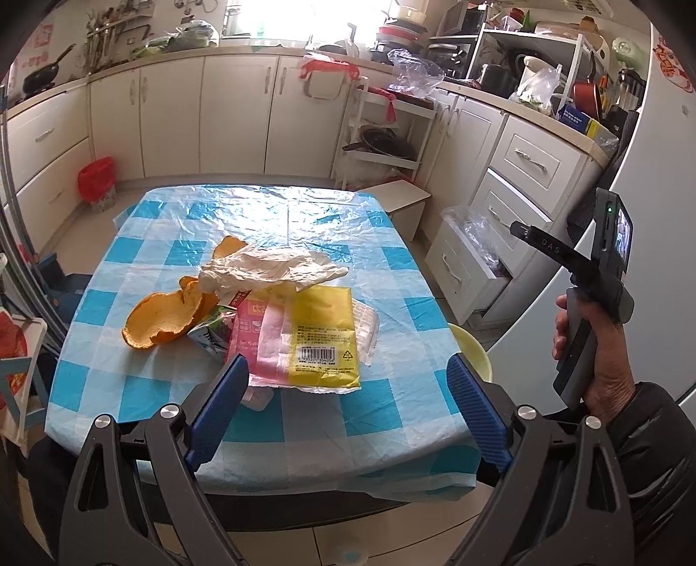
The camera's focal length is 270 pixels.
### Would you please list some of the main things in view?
Table, tablecloth, peel, packaging, cabinets, red-lined bin, hand-held device

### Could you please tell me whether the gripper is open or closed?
The gripper is open, with its two jaws held apart.

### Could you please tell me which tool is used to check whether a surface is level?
A spirit level

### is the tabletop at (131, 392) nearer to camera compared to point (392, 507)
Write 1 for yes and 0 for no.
1

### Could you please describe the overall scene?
This is a kitchen with white cabinets along the walls and cluttered counters. In the foreground, a table with a blue and white checked cover holds orange peel, crumpled paper and a pink and yellow package. On the right, someone's hand is holding a dark device with a small screen.

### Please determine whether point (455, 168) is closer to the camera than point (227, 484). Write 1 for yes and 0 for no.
0

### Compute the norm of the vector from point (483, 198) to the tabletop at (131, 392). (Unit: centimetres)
102.3 cm

